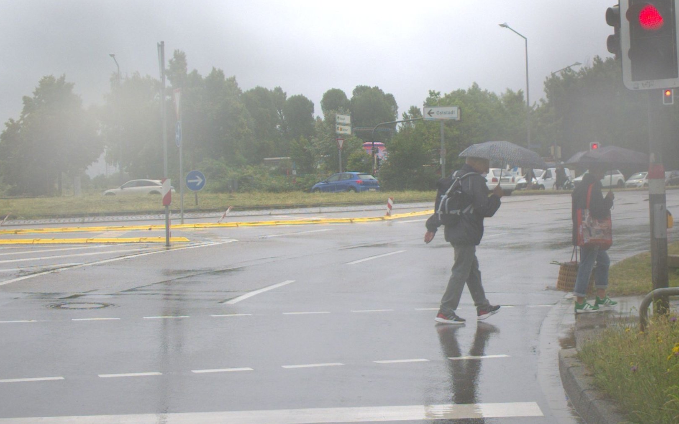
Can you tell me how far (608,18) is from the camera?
13.8m

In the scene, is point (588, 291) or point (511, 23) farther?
point (511, 23)

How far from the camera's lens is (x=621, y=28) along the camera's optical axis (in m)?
13.7

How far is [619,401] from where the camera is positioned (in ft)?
27.8

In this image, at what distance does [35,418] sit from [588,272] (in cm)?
758

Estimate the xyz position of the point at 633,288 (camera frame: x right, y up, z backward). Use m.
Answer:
(3.34, -0.86, -16.24)

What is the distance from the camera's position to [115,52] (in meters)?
26.0

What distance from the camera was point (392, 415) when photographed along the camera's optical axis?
29.2 feet

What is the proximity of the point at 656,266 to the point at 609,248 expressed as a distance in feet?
16.8

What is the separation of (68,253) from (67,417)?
1612 centimetres

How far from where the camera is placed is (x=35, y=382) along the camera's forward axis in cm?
1028

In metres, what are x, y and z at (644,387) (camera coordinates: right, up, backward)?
(1.56, -0.89, -7.31)

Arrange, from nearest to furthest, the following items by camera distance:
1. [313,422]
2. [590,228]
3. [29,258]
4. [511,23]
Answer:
[313,422] → [590,228] → [29,258] → [511,23]

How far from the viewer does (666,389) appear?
780cm

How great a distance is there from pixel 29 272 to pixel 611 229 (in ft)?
30.7

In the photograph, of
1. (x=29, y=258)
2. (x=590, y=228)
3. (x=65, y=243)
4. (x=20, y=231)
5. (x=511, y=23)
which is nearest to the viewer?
(x=590, y=228)

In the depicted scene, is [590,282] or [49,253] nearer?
[590,282]

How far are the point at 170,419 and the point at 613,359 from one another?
2877 millimetres

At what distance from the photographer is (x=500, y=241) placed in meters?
13.8

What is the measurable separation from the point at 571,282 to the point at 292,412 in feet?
20.7

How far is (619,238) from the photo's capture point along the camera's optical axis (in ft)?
47.2

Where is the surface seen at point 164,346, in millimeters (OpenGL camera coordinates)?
(-3193, -2431, -26200)

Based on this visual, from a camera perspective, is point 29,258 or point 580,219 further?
point 29,258
